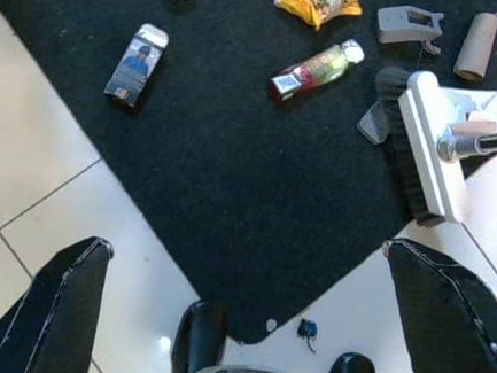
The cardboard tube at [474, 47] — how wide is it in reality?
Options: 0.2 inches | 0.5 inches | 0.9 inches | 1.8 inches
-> 1.8 inches
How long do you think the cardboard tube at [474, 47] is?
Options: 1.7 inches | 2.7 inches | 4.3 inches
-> 4.3 inches
